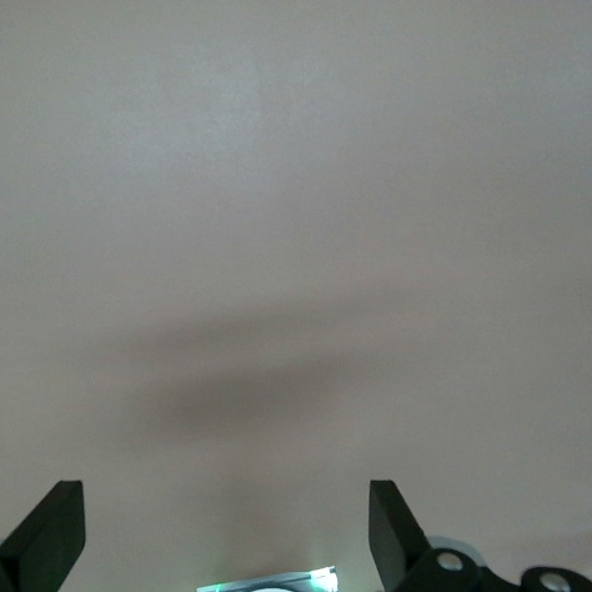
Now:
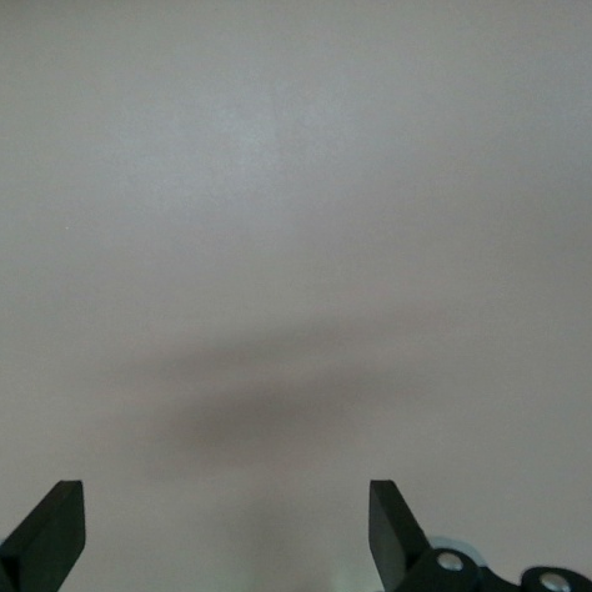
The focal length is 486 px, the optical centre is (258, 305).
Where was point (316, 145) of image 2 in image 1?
[300, 103]
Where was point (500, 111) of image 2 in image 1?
[491, 73]
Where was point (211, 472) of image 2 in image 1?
[186, 445]
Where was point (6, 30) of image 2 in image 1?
out of view
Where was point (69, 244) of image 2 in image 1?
[35, 203]
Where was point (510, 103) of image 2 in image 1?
[502, 64]
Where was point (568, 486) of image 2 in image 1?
[543, 458]
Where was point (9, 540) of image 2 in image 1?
on the gripper
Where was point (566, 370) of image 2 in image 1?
[546, 343]
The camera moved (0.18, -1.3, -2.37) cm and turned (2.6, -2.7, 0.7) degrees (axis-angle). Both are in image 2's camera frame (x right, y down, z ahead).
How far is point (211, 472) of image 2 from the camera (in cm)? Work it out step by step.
Match in image 1: (186, 445)
Lens distortion: small
With the camera's turn undone = (186, 445) rotated by (-2.6, 2.7, -0.7) degrees = (210, 469)
Parallax in y = 469 − 472 = -3 px, too small to triangulate
Depth by eye ≈ 63.4 cm
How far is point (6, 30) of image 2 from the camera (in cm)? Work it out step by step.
Match in image 1: out of view, so can't triangulate
Depth by eye ≈ 54.0 cm
